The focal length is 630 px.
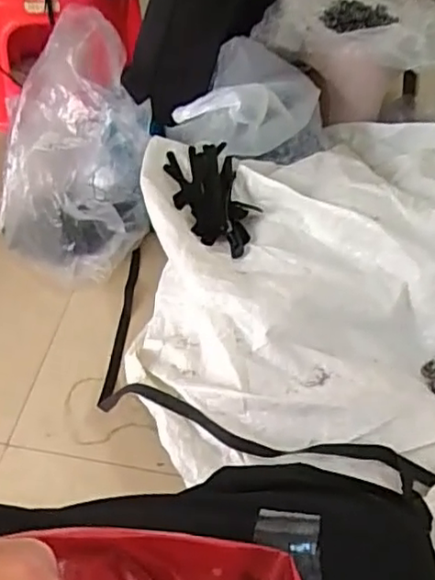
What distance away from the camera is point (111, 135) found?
2.964 ft

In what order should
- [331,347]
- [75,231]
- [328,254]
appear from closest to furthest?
[331,347], [328,254], [75,231]

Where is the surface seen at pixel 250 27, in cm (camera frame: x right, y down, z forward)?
(5.9, -46.5, 111.9)

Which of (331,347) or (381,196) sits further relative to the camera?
(381,196)

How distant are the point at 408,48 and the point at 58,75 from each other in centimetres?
57.1

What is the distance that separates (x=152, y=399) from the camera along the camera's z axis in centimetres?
65.9

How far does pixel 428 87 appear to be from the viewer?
1.303 m

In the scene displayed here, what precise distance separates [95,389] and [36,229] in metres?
0.247

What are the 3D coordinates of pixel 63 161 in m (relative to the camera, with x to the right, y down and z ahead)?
(-0.218, -0.181, 0.890)

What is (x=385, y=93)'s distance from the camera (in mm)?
1164

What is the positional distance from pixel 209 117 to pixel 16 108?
0.308 meters

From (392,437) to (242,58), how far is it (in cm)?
69.5

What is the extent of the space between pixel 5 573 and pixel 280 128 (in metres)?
0.909

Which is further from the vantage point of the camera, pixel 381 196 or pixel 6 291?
pixel 6 291

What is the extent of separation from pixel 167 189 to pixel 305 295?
243 millimetres

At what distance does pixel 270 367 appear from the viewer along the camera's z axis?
25.97 inches

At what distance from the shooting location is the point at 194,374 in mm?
697

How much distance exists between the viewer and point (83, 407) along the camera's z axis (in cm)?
81.8

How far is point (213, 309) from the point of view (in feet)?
2.275

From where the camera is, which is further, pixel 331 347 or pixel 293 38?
pixel 293 38

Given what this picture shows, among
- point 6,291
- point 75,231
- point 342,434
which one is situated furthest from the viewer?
point 6,291

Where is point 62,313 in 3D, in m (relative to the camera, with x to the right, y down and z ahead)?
(-0.226, 0.034, 0.913)

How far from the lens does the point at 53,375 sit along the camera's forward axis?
0.879 m
